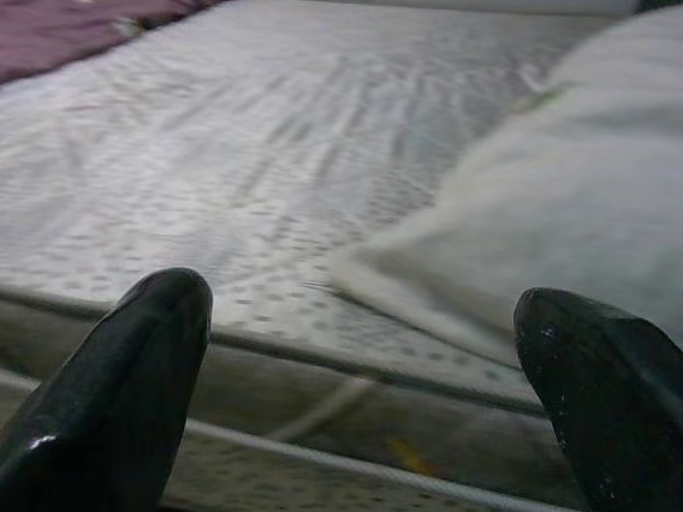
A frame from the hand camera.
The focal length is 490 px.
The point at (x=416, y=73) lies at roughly 0.838 m from the camera.
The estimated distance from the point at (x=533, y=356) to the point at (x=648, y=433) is 0.033 m.
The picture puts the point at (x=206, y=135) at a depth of 0.593 m.
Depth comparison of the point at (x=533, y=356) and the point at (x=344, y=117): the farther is the point at (x=344, y=117).
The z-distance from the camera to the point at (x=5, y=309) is 0.350 m.
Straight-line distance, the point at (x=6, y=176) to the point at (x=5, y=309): 0.216 m.
